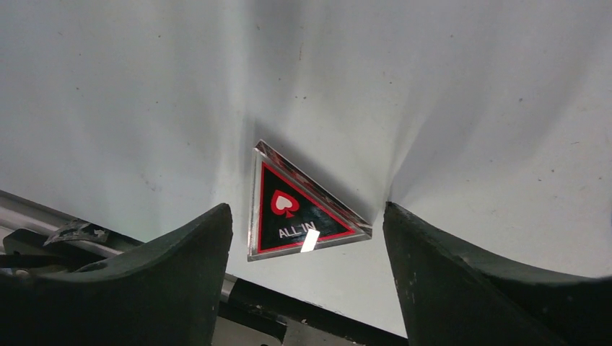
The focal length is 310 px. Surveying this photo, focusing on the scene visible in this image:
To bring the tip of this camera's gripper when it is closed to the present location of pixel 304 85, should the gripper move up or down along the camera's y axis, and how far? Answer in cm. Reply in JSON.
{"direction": "up", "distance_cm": 5.4}

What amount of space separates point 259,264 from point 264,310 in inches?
1.50

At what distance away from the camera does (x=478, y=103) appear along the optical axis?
12.0cm

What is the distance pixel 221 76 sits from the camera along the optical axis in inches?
5.30

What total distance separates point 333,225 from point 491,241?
0.248 feet

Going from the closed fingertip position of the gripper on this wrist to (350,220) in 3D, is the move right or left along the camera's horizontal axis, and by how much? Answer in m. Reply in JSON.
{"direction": "right", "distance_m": 0.021}

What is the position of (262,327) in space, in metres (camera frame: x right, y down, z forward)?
(-0.030, 0.101, 0.203)

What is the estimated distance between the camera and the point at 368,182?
145mm

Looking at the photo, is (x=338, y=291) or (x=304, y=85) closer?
(x=304, y=85)

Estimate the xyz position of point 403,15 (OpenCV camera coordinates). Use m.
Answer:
(0.034, -0.057, 0.111)

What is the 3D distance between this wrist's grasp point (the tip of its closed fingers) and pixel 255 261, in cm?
5.8

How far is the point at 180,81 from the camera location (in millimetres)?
139

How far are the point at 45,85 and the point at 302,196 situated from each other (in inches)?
5.55

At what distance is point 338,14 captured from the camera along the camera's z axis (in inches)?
4.52

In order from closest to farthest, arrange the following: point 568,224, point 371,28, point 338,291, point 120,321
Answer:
point 120,321, point 371,28, point 568,224, point 338,291

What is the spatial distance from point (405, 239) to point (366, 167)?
0.041m

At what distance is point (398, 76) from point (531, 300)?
0.304 feet

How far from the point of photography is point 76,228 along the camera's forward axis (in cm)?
19.5

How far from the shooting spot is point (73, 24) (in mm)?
136

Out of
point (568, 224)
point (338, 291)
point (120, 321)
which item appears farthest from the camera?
point (338, 291)

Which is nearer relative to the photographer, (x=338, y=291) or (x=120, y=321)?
(x=120, y=321)

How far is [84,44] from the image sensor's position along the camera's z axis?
0.459 ft

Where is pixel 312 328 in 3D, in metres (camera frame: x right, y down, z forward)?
(0.003, 0.100, 0.200)

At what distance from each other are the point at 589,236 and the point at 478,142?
69 mm

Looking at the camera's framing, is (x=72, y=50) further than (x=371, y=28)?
Yes

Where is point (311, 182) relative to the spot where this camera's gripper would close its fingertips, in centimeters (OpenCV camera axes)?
(0.2, -1.3, 0.0)

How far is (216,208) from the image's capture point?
0.136 metres
